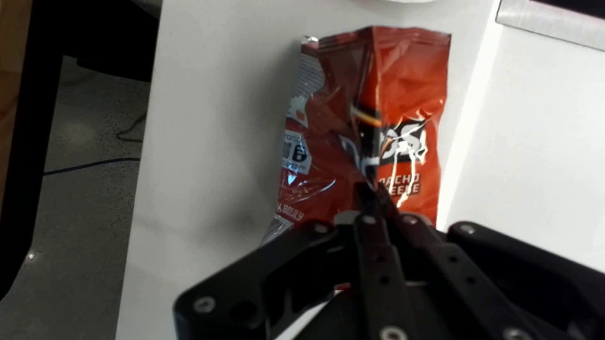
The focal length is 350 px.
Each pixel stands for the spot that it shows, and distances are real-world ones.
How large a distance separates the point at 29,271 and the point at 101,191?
0.366m

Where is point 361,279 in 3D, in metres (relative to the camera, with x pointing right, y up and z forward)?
(0.014, -0.028, 0.088)

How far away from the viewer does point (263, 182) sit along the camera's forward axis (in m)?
0.232

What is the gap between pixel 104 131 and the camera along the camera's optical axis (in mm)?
1052

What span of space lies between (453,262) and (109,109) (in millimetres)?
1155

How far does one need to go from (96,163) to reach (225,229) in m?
1.023

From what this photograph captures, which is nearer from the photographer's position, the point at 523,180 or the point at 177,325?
the point at 177,325

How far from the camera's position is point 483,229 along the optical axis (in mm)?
120

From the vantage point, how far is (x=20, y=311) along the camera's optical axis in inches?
45.08

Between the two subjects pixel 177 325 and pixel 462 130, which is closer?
pixel 177 325

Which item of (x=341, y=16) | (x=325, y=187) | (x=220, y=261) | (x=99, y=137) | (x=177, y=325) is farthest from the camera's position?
(x=99, y=137)

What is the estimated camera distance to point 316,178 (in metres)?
0.168

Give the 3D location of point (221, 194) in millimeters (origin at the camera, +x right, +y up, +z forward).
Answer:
(-56, -15, 232)

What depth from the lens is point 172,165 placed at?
227mm

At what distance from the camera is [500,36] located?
8.80 inches

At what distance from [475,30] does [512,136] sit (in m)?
0.075

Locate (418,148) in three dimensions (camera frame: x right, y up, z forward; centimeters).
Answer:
(5.1, 1.0, 15.7)

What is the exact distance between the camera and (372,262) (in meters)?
0.095

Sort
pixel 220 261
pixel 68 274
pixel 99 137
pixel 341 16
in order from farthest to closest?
pixel 68 274 > pixel 99 137 > pixel 220 261 > pixel 341 16

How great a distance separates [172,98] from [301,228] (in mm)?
145

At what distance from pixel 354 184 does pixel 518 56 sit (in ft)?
0.516

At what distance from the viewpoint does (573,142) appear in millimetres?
238

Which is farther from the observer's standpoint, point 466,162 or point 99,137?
point 99,137
